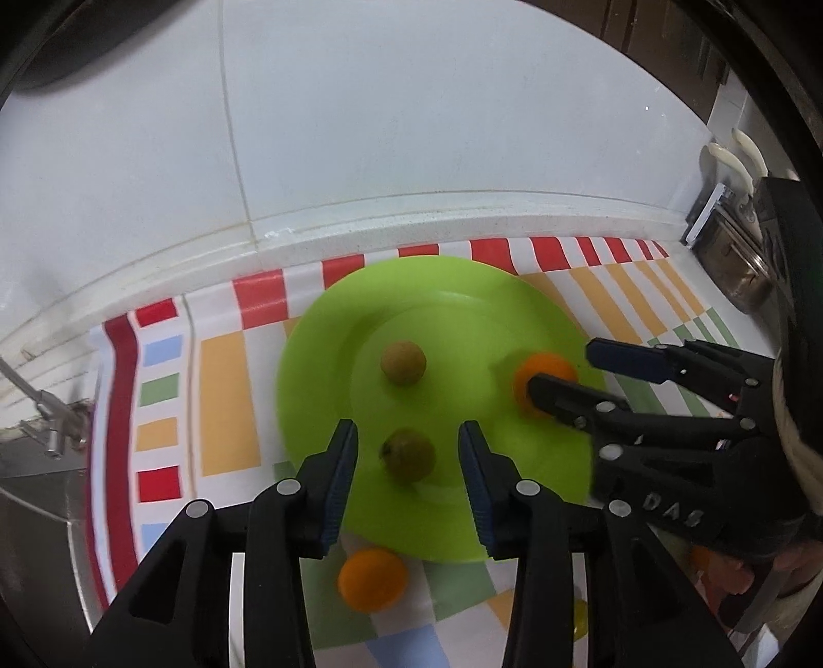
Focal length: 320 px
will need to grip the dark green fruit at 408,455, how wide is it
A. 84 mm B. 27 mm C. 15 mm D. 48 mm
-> B
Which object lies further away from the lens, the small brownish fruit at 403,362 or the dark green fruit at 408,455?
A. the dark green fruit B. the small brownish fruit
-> B
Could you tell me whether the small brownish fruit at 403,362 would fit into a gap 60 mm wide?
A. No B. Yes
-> B
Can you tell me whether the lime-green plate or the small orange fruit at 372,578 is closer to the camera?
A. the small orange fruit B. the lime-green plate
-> A
